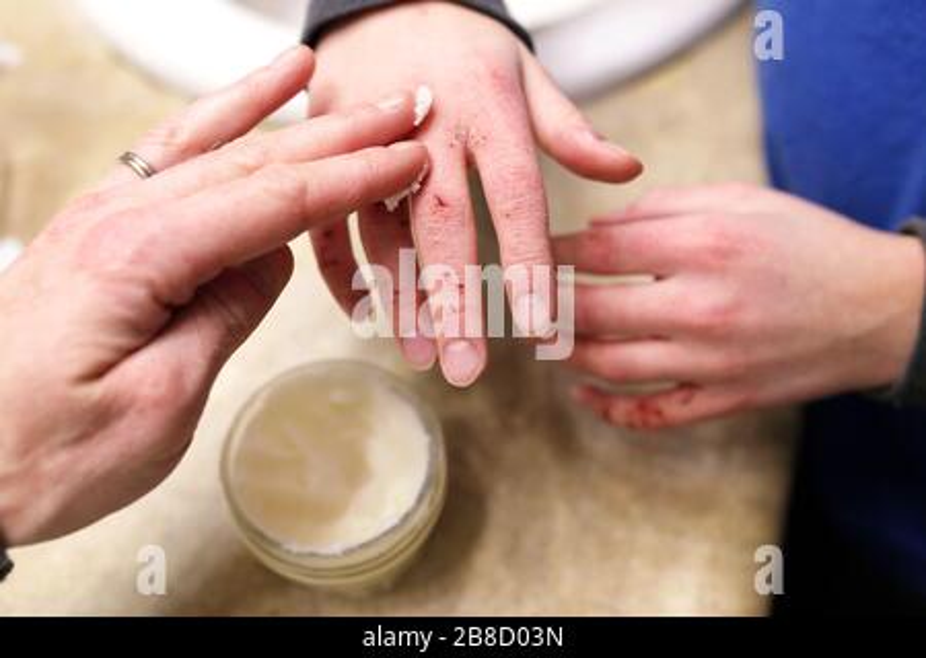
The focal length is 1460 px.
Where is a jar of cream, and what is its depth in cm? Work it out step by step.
Location: (336, 476)
Edge pixels: (307, 367), (365, 591)
Apparent size = √((365 − 307)² + (591 − 367)²) = 231 px
True size ≈ 7.2 cm
Distance = focal length × true size ÷ apparent size = 1460 × 7.2 ÷ 231 = 45.5 cm
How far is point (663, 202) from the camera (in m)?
0.48
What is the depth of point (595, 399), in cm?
48.4
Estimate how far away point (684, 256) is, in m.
0.47
